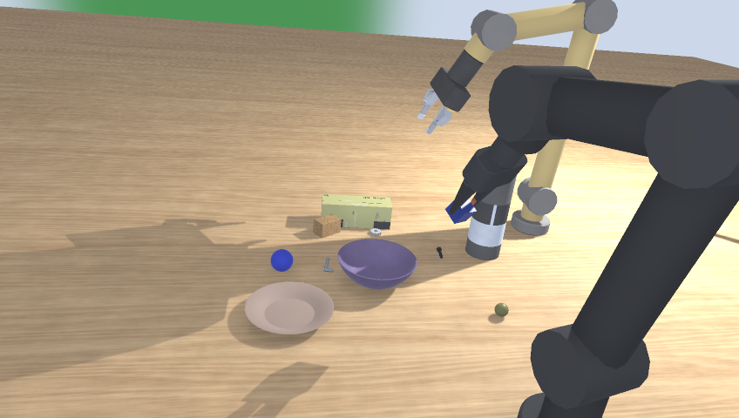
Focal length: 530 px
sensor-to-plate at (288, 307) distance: 1087 millimeters
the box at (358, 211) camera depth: 1424 millimeters
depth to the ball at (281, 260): 1185 millimeters
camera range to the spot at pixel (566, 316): 1154 millimeters
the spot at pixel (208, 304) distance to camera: 1080 millimeters
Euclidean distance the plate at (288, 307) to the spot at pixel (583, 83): 698 millimeters
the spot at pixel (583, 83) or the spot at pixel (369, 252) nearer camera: the spot at pixel (583, 83)
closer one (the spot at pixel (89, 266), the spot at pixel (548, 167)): the spot at pixel (89, 266)
